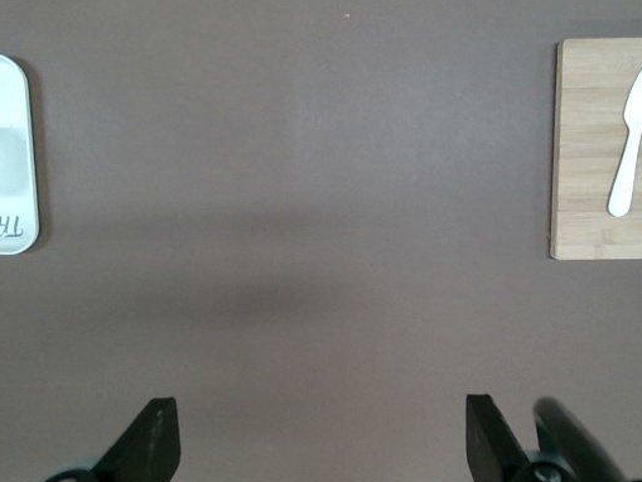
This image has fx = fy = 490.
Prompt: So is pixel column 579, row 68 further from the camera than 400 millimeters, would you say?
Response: Yes

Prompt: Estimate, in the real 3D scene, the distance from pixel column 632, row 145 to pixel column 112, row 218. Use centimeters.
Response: Approximately 58.3 centimeters

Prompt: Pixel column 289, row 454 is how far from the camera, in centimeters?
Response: Approximately 60.1 centimeters

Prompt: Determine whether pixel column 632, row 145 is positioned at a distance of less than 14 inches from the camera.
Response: No

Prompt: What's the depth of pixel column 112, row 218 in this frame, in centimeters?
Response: Approximately 57.2 centimeters

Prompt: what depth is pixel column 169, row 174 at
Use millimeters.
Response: Approximately 559 millimeters

